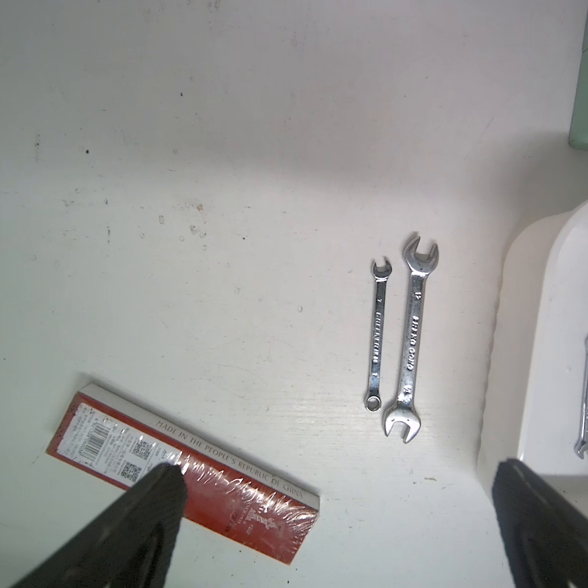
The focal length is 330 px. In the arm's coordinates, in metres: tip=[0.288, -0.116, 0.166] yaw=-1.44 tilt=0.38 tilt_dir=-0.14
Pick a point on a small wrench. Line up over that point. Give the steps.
Small wrench: pixel (381, 274)
Where the gripper would land: (321, 338)
Gap right in the image ≈ 0.046 m
Gap up in the image ≈ 0.045 m
Image right, in the arm's axes = (cos(yaw), sin(yaw)) = (cos(-1.44), sin(-1.44)) = (0.130, -0.991)
Image up, in the arm's axes = (-sin(yaw), cos(yaw)) = (0.991, 0.130)
Move = gap right * image right + gap up * image up = 0.046 * (0.130, -0.991) + 0.045 * (0.991, 0.130) = (0.051, -0.040) m
Goal = tip + move = (0.288, -0.116) + (0.051, -0.040) = (0.339, -0.156) m
Length of the move = sqrt(0.051^2 + (-0.040)^2) = 0.065 m
Lined up before moving (within 0.02 m)? 0.065 >= 0.02, so no
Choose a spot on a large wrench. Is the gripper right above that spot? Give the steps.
Large wrench: pixel (404, 415)
Where the gripper would land: (321, 338)
Gap right in the image ≈ 0.065 m
Gap up in the image ≈ -0.060 m
Image right, in the arm's axes = (cos(yaw), sin(yaw)) = (cos(-1.44), sin(-1.44)) = (0.130, -0.991)
Image up, in the arm's axes = (-sin(yaw), cos(yaw)) = (0.991, 0.130)
Move = gap right * image right + gap up * image up = 0.065 * (0.130, -0.991) + (-0.060) * (0.991, 0.130) = (-0.051, -0.072) m
Goal = tip + move = (0.288, -0.116) + (-0.051, -0.072) = (0.237, -0.188) m
Length of the move = sqrt((-0.051)^2 + (-0.072)^2) = 0.088 m
Lined up (within 0.02 m)? 0.088 >= 0.02, so no
